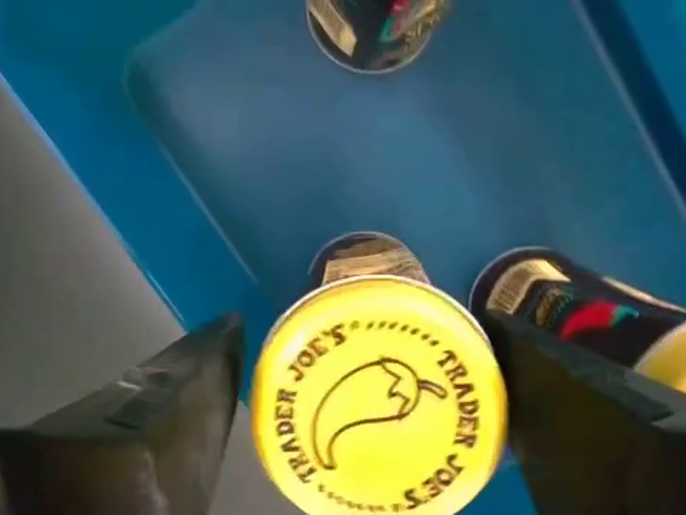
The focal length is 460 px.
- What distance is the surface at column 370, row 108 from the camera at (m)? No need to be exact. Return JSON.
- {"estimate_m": 0.18}
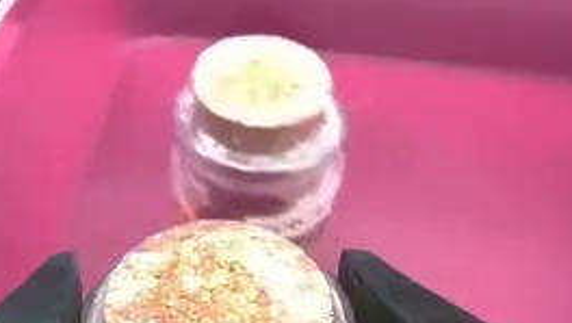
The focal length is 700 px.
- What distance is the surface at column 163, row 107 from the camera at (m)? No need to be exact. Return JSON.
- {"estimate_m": 0.24}
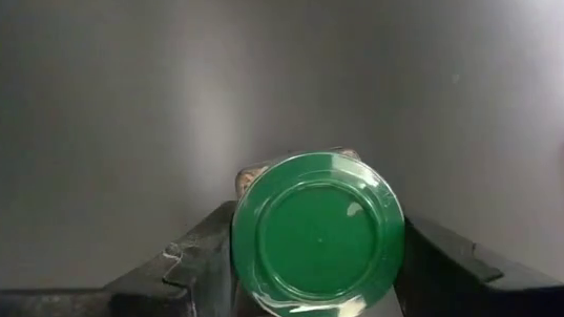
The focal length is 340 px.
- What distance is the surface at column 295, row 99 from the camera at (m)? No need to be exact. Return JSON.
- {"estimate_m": 0.21}
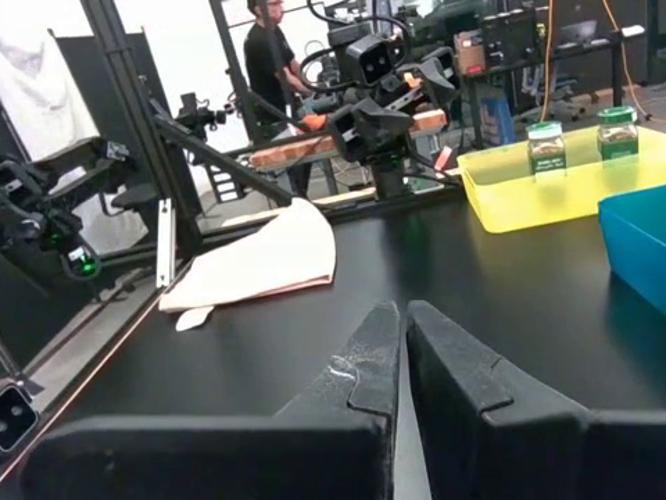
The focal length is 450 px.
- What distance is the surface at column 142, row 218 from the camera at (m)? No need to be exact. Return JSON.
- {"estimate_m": 3.43}
